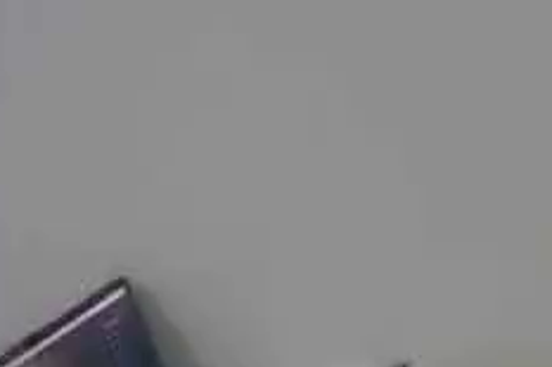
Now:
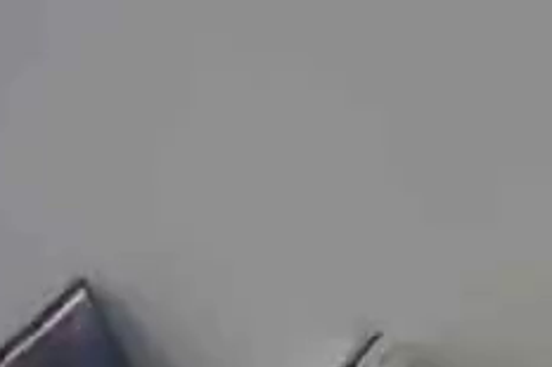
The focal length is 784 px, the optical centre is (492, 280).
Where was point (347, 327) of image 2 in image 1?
[376, 355]
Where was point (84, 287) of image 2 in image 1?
[123, 285]
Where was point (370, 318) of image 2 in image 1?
[401, 349]
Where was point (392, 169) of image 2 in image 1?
[440, 210]
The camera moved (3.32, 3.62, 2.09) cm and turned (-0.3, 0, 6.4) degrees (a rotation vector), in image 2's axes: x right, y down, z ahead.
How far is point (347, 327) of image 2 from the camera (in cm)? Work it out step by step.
Same point in image 1: (376, 355)
Lens distortion: small
Corrected for the turn = (376, 355) rotated by (0.3, 0, -6.4) degrees = (385, 363)
Shift in x = 385 − 347 = 38 px
Pixels from centre = 385 − 492 = -107 px
Depth = (focal length × move right − pixels from centre × move ahead) ÷ shift = (784 × 3.32 − (-107) × 2.09) ÷ 38 = (2602.88 − (-223.63)) ÷ 38 = 2826.51 ÷ 38 = 74.4 cm
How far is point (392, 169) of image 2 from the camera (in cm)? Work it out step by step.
Same point in image 1: (440, 210)
Lens distortion: small
Corrected for the turn = (440, 210) rotated by (0.3, 0, -6.4) degrees = (432, 212)
Shift in y = 212 − 169 = 43 px
Pixels from centre = 212 − 280 = -68 px
Depth = (focal length × move down − pixels from centre × move ahead) ÷ shift = (784 × 3.62 − (-68) × 2.09) ÷ 43 = (2838.08 − (-142.12)) ÷ 43 = 2980.2 ÷ 43 = 69.3 cm
